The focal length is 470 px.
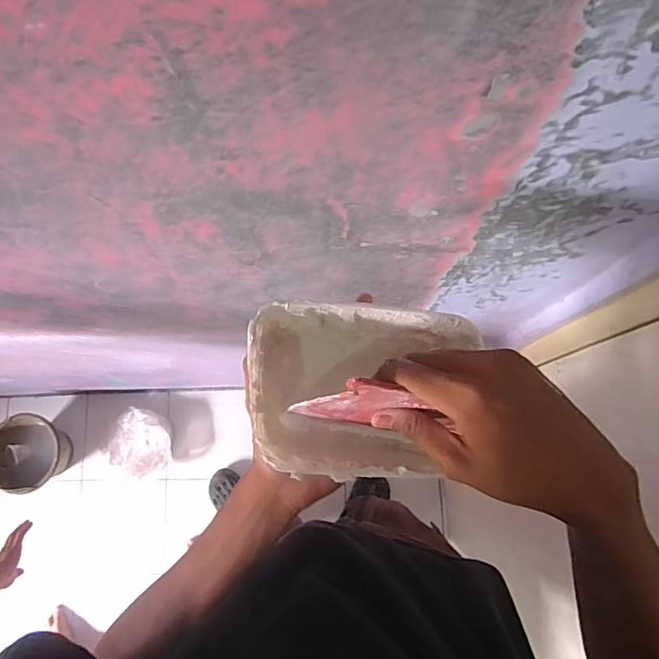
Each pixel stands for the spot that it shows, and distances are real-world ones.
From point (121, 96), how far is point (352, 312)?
0.206 meters

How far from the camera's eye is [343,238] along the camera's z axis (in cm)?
49.2

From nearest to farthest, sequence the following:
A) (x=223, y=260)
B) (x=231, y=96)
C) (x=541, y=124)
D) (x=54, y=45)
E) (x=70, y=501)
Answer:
(x=54, y=45)
(x=231, y=96)
(x=541, y=124)
(x=223, y=260)
(x=70, y=501)

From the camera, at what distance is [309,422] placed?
0.349m

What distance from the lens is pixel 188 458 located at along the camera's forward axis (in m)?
1.534

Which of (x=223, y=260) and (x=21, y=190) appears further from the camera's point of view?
(x=223, y=260)

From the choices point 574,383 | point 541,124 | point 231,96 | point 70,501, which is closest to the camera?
point 231,96

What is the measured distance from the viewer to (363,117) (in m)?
0.326

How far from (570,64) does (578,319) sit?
1.533 ft

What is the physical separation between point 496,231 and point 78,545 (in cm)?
163.7

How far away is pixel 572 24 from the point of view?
0.889 ft

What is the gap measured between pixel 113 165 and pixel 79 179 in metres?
0.038

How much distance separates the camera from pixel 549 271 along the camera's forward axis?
0.616 meters

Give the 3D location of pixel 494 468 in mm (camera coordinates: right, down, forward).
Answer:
(89, 77, 268)

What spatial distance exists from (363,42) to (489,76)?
8.3 cm

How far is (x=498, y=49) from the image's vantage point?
0.924 feet

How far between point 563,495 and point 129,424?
1466 millimetres

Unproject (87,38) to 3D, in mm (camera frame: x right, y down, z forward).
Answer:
(-131, -155, 246)

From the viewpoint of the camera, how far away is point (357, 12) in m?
0.250

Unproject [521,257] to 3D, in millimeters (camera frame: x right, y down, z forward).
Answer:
(213, -80, 570)

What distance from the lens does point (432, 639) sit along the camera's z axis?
13.36 inches

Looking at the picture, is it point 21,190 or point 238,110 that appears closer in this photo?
point 238,110

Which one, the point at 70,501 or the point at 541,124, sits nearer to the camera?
the point at 541,124
